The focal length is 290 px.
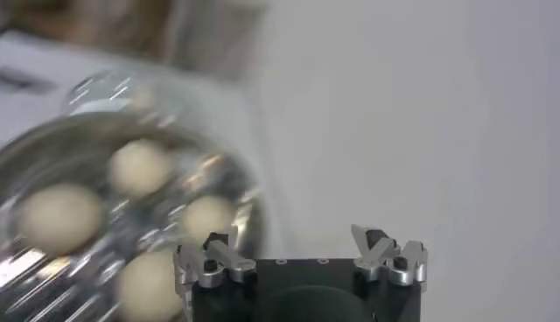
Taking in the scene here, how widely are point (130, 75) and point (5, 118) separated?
0.273m

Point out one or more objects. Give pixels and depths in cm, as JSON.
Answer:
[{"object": "baozi", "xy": [55, 216], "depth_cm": 30.5}]

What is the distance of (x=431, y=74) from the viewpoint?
0.403 metres

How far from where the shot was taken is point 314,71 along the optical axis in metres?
0.641

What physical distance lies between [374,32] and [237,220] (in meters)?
0.392

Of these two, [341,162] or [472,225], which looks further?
[341,162]

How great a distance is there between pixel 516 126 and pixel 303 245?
1.381 ft

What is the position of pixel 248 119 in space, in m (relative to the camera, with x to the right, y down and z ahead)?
(-0.096, -0.135, 0.832)

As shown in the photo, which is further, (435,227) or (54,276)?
(435,227)

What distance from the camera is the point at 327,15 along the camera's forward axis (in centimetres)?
61.8

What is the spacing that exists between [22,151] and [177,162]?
6.92 inches

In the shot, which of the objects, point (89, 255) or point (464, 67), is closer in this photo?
point (89, 255)

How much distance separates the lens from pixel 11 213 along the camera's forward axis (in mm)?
317

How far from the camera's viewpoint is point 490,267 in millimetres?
311

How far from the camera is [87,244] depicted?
13.13 inches

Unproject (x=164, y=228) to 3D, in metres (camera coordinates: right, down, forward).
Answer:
(-0.155, 0.082, 0.380)

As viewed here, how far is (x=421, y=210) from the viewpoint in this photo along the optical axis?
389mm

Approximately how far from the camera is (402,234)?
40.9cm
